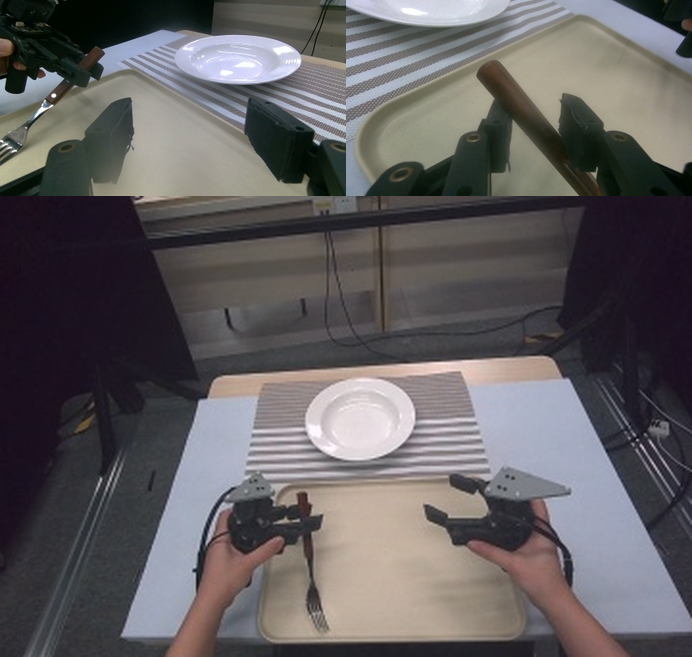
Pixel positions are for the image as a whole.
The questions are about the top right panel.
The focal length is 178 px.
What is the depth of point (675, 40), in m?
0.401
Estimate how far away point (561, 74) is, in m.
0.224
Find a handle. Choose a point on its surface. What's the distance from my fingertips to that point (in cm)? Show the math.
Where the fingertips would meet: at (534, 109), depth ≈ 11.4 cm
Handle: at (517, 98), depth ≈ 8.2 cm
Forward = object depth - fingertip depth = 8.2 - 11.4 = -3.2 cm
Right of the fingertips ≈ -1.0 cm
Down from the fingertips ≈ -0.7 cm
Straight-line distance = √(forward² + right² + down²) = √((-3.2)² + (-1.0)² + (-0.7)²) = 3.4 cm
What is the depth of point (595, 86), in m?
0.226
